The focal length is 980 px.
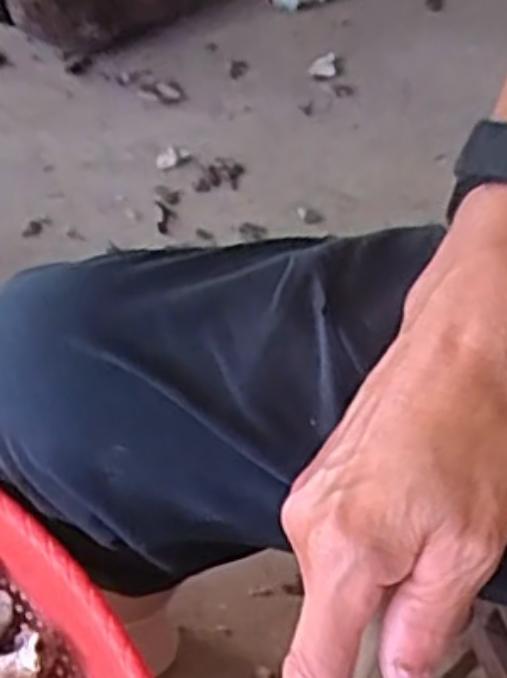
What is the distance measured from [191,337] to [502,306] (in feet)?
0.374

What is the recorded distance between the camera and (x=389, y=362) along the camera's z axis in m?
0.309

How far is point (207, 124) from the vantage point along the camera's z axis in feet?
3.409

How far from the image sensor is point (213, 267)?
0.372m

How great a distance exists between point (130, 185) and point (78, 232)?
7.4cm

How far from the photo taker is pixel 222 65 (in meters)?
1.103

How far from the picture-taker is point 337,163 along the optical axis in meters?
1.005

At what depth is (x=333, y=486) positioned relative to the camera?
29.0 cm

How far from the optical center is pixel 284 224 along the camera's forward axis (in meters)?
0.963

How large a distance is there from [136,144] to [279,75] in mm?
178

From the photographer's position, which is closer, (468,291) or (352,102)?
(468,291)

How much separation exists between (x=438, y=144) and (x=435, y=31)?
176 mm

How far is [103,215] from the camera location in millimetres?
972

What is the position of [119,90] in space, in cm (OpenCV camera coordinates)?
(-14.4, -26.4, 107.9)

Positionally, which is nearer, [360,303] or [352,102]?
[360,303]

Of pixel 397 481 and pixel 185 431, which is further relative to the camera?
pixel 185 431

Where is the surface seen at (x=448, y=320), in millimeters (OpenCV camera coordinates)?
(59, -5, 296)

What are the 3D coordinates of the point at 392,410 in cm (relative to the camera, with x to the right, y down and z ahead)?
(4.2, 2.2, 29.4)

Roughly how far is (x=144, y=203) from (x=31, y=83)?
23.7cm

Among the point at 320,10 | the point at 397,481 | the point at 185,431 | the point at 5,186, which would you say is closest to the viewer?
the point at 397,481

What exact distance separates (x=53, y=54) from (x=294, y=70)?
26.1 cm

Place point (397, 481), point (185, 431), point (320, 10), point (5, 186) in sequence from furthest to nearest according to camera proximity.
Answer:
1. point (320, 10)
2. point (5, 186)
3. point (185, 431)
4. point (397, 481)

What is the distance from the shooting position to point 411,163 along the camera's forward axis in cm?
99.0
